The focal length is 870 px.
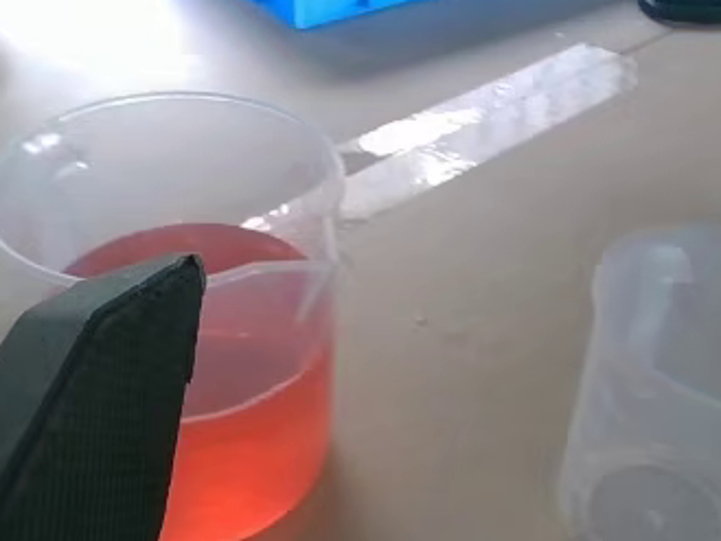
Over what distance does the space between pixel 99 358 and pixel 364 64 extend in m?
0.430

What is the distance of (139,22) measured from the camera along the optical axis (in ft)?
1.720

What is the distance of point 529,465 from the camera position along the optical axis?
0.892ft

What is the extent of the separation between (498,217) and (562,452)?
126mm

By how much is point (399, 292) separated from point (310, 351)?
109 millimetres

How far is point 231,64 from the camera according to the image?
484 millimetres

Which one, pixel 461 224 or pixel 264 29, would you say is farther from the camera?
pixel 264 29

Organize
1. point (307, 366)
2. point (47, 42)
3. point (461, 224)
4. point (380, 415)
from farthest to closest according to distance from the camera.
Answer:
point (47, 42), point (461, 224), point (380, 415), point (307, 366)

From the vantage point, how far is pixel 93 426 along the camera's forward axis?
0.239ft

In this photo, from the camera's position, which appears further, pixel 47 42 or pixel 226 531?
pixel 47 42

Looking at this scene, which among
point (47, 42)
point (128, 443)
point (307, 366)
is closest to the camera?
point (128, 443)

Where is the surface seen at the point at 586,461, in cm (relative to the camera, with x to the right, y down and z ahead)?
(5.9, 5.0, 22.9)

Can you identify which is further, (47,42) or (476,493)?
(47,42)

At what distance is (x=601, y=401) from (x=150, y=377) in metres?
0.152

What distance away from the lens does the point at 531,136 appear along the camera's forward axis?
427 millimetres

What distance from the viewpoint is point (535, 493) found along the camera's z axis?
263 millimetres

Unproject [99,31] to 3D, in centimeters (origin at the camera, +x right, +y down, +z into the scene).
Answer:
(-15.0, -13.9, 51.2)

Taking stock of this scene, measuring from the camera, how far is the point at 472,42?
513 millimetres

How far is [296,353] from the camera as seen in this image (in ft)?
0.735

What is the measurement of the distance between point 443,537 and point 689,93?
0.319 meters

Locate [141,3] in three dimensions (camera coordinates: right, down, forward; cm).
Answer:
(-13.5, -16.6, 54.4)

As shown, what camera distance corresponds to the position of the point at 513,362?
30.6cm

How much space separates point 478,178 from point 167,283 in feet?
1.042
